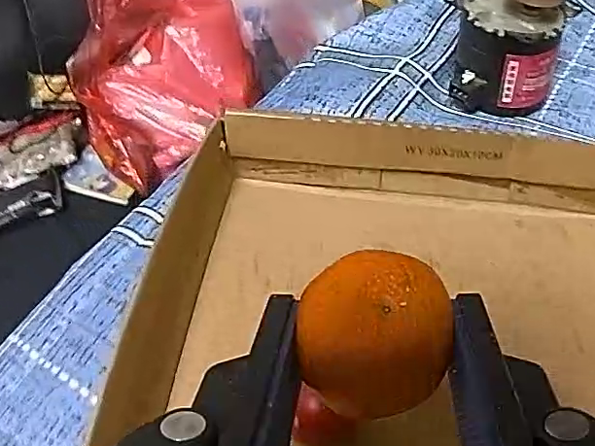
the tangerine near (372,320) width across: 0.029 m
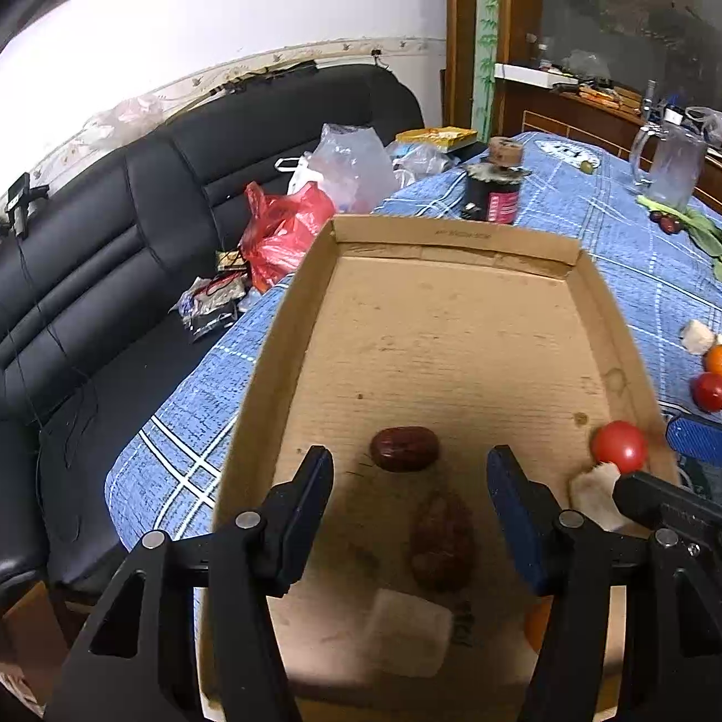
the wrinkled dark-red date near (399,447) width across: 0.021 m
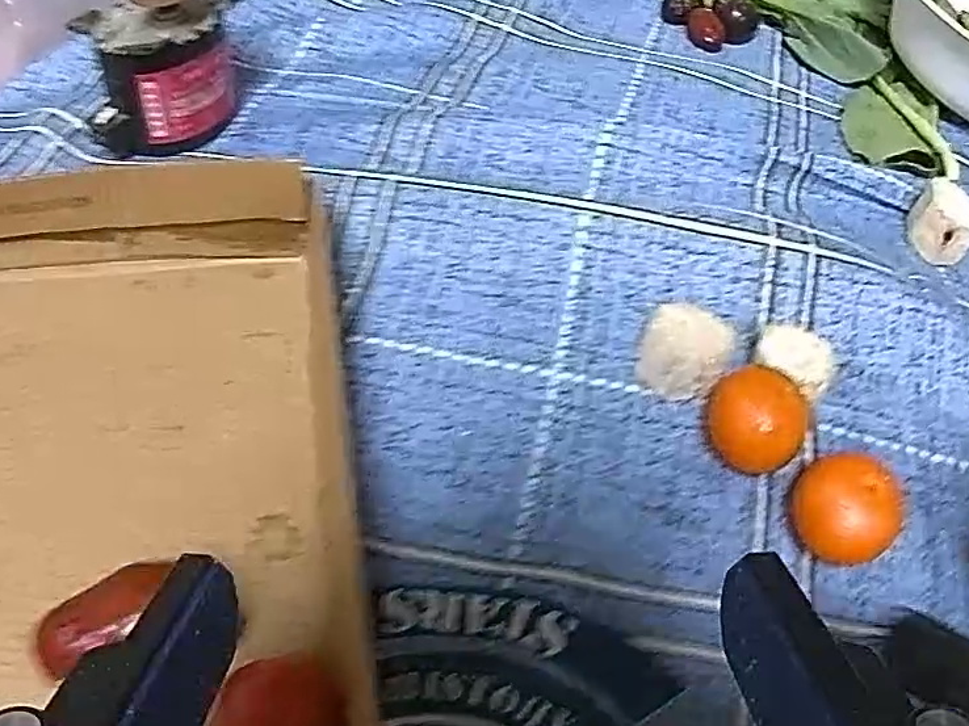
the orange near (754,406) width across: 0.031 m
